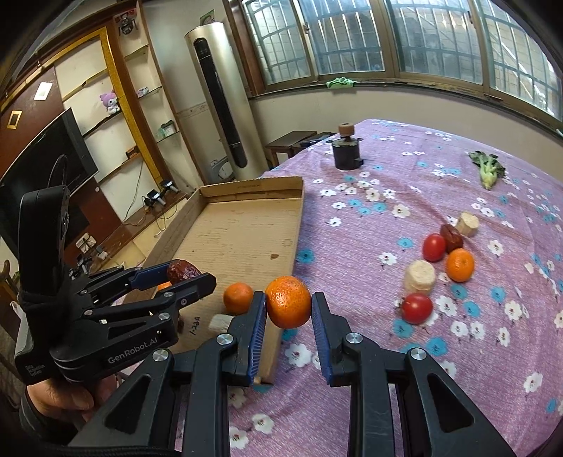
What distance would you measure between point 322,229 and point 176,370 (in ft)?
0.87

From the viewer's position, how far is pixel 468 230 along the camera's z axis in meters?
0.21

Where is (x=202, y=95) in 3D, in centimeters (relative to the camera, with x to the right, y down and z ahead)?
(-80.6, -141.2, 160.8)

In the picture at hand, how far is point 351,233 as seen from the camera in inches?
11.16

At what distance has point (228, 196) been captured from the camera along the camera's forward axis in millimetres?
394

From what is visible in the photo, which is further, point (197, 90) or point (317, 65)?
point (197, 90)

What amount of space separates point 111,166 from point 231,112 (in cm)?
119.8

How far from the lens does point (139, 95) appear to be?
47.25 inches

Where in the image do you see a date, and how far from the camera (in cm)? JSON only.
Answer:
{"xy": [451, 236], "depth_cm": 20.1}

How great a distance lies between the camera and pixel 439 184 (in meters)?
0.31

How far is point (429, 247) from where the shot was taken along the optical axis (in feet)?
0.68

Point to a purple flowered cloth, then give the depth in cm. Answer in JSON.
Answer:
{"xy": [387, 196], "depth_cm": 30.7}

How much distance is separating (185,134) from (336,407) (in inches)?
86.01

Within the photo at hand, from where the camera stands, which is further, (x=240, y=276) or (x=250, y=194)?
(x=250, y=194)

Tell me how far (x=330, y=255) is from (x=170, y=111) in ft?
6.58

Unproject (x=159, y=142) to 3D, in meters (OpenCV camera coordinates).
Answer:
(-1.173, -0.915, 1.586)

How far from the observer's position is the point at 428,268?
18.2cm

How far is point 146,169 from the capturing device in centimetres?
164.8

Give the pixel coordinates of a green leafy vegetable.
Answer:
[487, 171]
